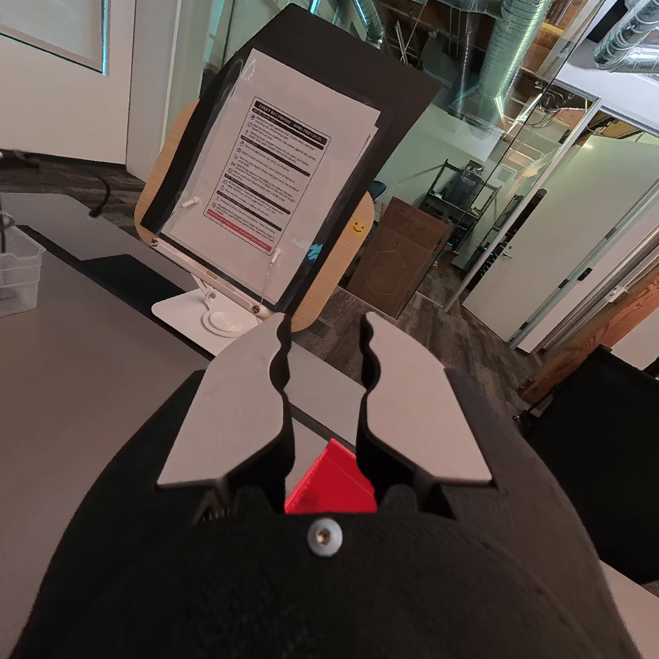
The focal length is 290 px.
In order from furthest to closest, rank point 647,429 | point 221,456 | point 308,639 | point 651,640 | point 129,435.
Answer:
point 647,429, point 651,640, point 129,435, point 221,456, point 308,639

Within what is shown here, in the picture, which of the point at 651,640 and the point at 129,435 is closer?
the point at 129,435

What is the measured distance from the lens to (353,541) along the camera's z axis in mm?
49

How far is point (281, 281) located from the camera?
0.428m

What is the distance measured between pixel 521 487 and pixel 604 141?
15.782 ft

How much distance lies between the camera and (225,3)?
3157 millimetres

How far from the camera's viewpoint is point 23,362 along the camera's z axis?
36.4cm

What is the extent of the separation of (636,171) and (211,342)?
4.436 metres

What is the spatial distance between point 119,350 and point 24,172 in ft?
9.352

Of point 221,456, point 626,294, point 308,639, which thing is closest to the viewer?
point 308,639

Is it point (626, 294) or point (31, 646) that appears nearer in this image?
point (31, 646)

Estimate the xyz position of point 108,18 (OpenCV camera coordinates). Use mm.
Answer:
(-1751, -2459, 2348)

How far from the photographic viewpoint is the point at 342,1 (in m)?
4.622

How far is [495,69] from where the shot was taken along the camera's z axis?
4.108 meters

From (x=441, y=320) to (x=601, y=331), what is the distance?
146.9 cm

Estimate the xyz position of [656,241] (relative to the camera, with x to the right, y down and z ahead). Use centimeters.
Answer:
(369.1, -99.4, 334.3)

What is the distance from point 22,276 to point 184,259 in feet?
0.644

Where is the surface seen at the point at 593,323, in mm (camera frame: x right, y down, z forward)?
(2104, -47, 2350)

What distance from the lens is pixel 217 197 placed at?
1.442 ft

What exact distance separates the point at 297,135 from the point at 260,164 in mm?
65

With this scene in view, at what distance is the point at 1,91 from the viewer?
6.719ft

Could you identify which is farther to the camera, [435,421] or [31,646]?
[435,421]

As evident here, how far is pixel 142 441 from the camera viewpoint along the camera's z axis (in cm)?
7.0
